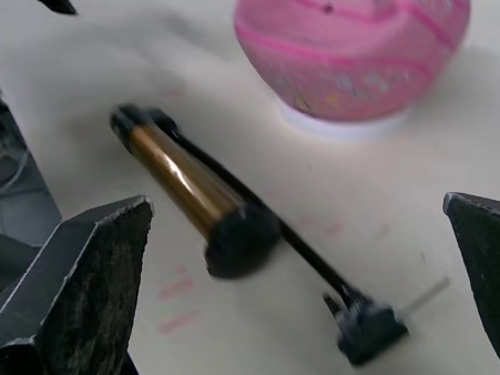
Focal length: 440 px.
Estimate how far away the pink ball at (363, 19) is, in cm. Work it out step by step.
Real size ~ 16.1 cm
Edges: (234, 19), (468, 19)
Apparent size = 468 - 234 = 234 px
Distance = focal length * real size / apparent size = 440 * 16.1 / 234 = 30.3 cm
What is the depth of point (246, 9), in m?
0.328
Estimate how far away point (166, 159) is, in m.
0.293
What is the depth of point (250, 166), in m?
0.315
